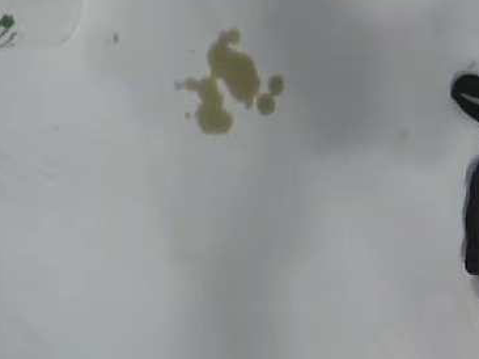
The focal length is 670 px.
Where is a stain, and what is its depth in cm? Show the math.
Location: (233, 70)
Edge pixels: (196, 120), (256, 63)
Apparent size = √((256 − 196)² + (120 − 63)²) = 83 px
Real size ≈ 4.4 cm
Depth = focal length × real size ÷ apparent size = 670 × 4.4 ÷ 83 = 35.5 cm
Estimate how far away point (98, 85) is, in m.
0.366
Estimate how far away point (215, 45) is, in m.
0.335
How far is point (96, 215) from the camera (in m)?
0.382
